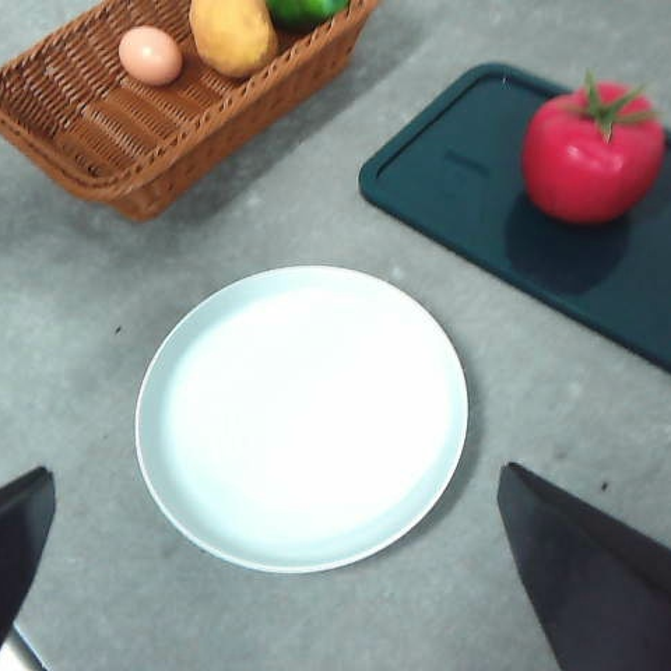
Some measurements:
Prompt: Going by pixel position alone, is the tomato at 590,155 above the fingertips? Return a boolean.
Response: true

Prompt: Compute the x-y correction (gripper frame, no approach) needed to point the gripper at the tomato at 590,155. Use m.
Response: right by 0.173 m; up by 0.037 m

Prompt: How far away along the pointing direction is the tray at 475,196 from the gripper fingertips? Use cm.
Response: ~32.5 cm

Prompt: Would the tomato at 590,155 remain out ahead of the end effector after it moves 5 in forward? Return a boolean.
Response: true

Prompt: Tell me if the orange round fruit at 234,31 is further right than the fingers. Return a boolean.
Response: false

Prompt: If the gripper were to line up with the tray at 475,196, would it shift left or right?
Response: right

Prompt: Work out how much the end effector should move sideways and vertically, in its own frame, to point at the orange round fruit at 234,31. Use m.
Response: left by 0.031 m; up by 0.111 m

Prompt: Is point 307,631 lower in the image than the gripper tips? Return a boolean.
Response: true

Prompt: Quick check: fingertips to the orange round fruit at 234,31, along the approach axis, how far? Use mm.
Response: ~404 mm

